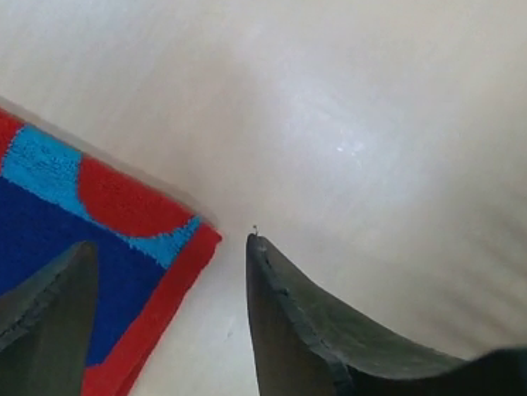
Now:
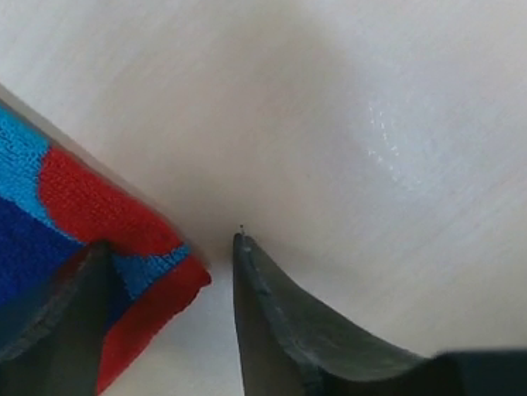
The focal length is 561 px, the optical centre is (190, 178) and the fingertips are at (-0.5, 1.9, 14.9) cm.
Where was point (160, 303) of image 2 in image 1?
[186, 267]
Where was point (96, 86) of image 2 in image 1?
[114, 113]
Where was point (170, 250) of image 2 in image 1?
[187, 222]
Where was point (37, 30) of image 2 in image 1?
[66, 76]
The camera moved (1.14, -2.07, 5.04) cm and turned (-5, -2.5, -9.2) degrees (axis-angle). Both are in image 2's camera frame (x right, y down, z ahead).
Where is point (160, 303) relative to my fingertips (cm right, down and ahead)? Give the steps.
Same point in image 1: (186, 267)
Lens distortion: small
Corrected for the turn = (186, 267) rotated by (5, 2.5, 9.2) degrees = (200, 218)
Disparity in y = 218 - 303 = -85 px
Pixels from centre = 218 - 178 = 40 px
Depth = (focal length * move down - pixels from centre * move ahead) / disparity = (561 * (-2.07) - 40 * 5.04) / (-85) = (-1161.27 - 201.6) / (-85) = -1362.87 / (-85) = 16.0 cm
Right of the camera = (x - centre x) * depth / focal length = (160 - 190) * 16.0 / 561 = -0.9 cm
Down from the camera = (y - centre y) * depth / focal length = (303 - 178) * 16.0 / 561 = 3.6 cm
Offset = (right, down, depth) - fingertips = (-0.9, 3.6, 16.0) - (-0.5, 1.9, 14.9) = (-0.4, 1.7, 1.1) cm
Would closing now pinch that exact spot? no
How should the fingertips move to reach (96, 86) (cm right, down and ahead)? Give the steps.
Same point in image 1: (114, 113)
Lens distortion: small
Corrected for the turn = (114, 113) rotated by (5, 2.5, 9.2) degrees = (153, 54)
Disparity in x = 153 - 96 = 57 px
Pixels from centre = 153 - 190 = -37 px
Depth = (focal length * move right - pixels from centre * move ahead) / disparity = (561 * 1.14 - (-37) * 5.04) / 57 = (639.54 - (-186.48)) / 57 = 826.02 / 57 = 14.5 cm
Right of the camera = (x - centre x) * depth / focal length = (96 - 190) * 14.5 / 561 = -2.4 cm
Down from the camera = (y - centre y) * depth / focal length = (86 - 178) * 14.5 / 561 = -2.4 cm
Offset = (right, down, depth) - fingertips = (-2.4, -2.4, 14.5) - (-0.5, 1.9, 14.9) = (-1.9, -4.3, -0.4) cm
Would closing now pinch that exact spot? no
